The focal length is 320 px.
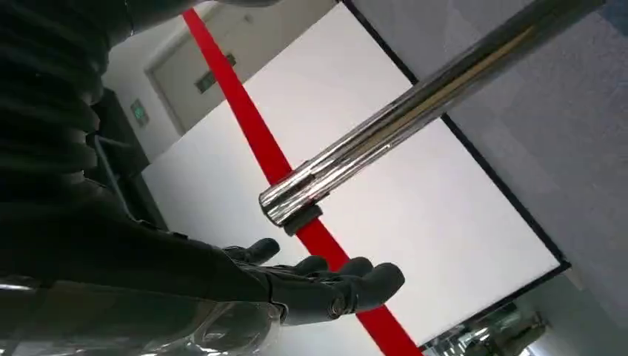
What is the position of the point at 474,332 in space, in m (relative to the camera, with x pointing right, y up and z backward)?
(1.496, -1.420, -2.968)

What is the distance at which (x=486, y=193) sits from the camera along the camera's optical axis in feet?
9.393

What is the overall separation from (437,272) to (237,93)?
2916 mm

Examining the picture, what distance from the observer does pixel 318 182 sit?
0.515 meters

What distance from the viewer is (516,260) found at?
2770 millimetres

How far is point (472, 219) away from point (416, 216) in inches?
19.29

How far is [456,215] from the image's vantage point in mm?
2940

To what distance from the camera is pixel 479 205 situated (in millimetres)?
2879

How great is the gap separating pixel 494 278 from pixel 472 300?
272mm

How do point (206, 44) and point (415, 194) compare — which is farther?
point (415, 194)

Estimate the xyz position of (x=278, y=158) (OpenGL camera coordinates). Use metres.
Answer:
(-0.059, 0.037, -0.533)

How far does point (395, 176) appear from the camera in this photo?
3.138m

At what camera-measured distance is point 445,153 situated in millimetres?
2998

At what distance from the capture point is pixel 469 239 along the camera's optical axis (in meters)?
2.901

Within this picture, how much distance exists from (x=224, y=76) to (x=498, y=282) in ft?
10.081

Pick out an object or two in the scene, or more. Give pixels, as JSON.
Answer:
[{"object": "chrome post", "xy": [386, 126]}]
